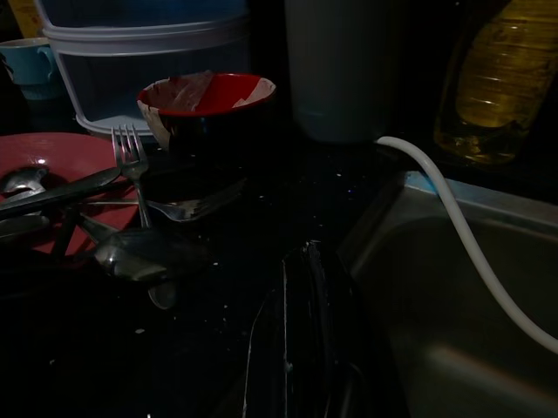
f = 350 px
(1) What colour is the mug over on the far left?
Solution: The mug is blue.
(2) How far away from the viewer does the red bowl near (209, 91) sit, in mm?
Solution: ~383 mm.
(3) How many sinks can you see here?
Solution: There is one sink, partly in view on the right.
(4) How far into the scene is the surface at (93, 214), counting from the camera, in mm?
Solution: ~261 mm.
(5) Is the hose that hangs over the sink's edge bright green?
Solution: No, the hose is white.
